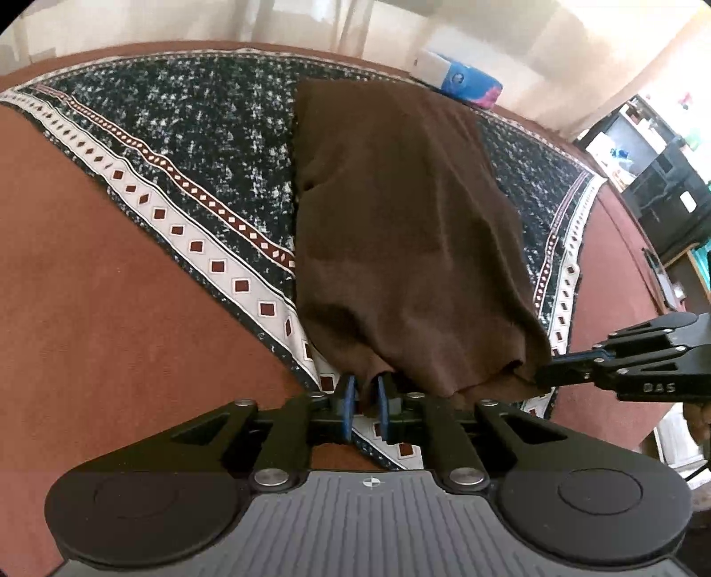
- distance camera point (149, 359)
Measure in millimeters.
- about 147 millimeters
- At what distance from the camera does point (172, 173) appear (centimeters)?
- about 20.4 centimeters
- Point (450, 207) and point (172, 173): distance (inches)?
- about 7.9 inches
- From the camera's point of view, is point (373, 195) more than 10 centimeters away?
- yes
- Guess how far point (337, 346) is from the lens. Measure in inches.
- about 6.7 inches
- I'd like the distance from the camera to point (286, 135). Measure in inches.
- about 10.6 inches
